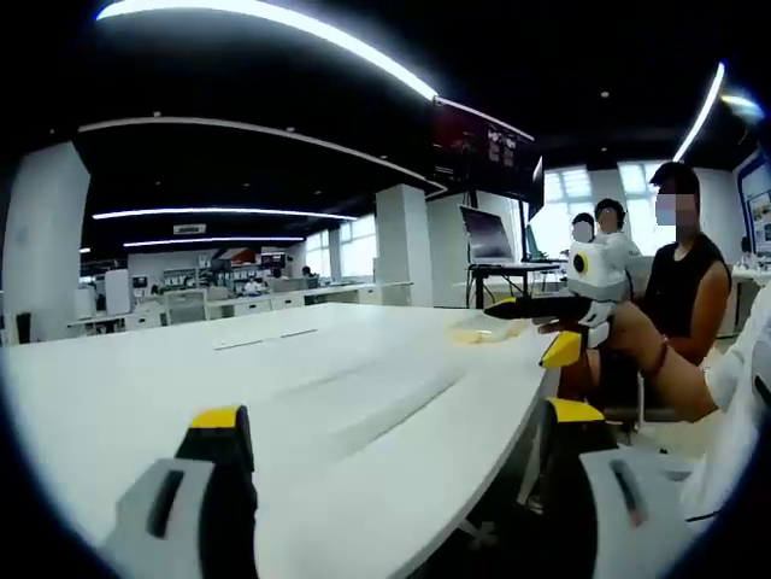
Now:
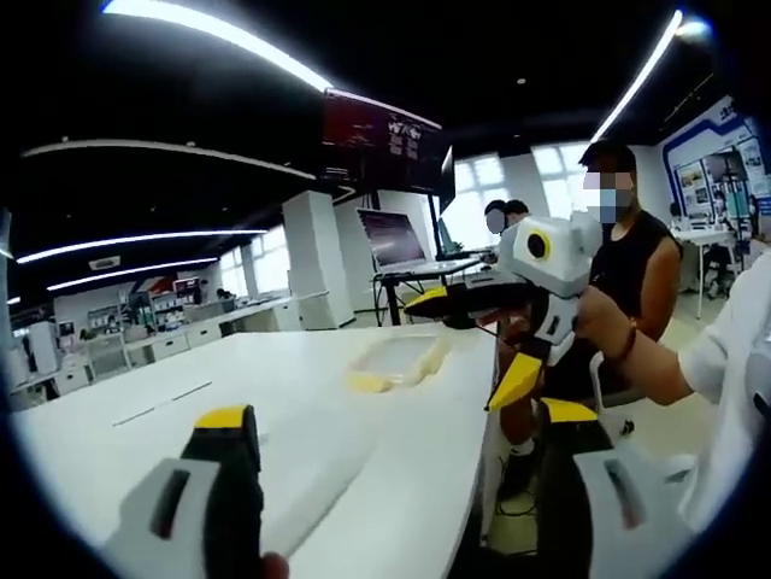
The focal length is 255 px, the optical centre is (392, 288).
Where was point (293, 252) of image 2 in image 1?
[382, 241]
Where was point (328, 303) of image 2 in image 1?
[410, 293]
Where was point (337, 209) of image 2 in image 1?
[430, 204]
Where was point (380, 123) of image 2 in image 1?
[481, 131]
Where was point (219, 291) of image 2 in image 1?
[305, 268]
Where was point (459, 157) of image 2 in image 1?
[549, 167]
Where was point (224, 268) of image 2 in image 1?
[309, 248]
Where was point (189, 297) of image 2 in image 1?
[270, 271]
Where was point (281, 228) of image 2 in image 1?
[371, 217]
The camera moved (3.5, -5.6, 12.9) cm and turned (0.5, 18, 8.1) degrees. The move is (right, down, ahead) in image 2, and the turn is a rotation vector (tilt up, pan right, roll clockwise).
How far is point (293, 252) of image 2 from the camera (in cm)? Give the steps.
Match in image 1: (382, 241)
Lens distortion: small
Corrected for the turn = (382, 241) rotated by (-0.5, -18, -8.1) degrees = (291, 248)
Shift in y = 248 − 252 = -4 px, too small to triangulate
Depth by eye ≈ 442.5 cm
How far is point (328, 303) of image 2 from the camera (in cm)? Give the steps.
Match in image 1: (410, 293)
Lens distortion: small
Corrected for the turn = (410, 293) rotated by (-0.5, -18, -8.1) degrees = (330, 299)
Shift in y = 299 − 303 = -4 px, too small to triangulate
Depth by eye ≈ 421.8 cm
